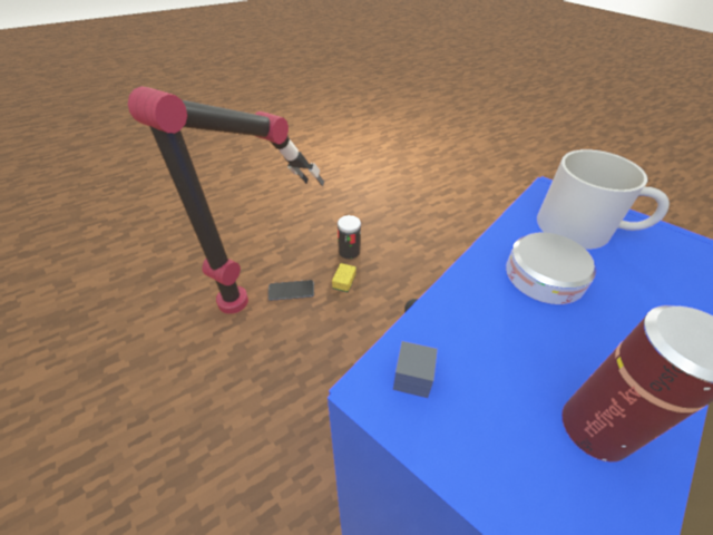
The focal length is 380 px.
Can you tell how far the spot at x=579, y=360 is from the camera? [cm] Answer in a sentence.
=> From the lens, the spot at x=579, y=360 is about 35.5 cm away.
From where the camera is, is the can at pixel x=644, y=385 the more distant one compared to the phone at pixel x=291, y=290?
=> No
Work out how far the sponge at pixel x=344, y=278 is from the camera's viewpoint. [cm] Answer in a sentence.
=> The sponge at pixel x=344, y=278 is at a depth of 123.0 cm.
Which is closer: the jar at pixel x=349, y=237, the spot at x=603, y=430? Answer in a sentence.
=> Of the jar at pixel x=349, y=237 and the spot at x=603, y=430, nearest the camera position is the spot at x=603, y=430.
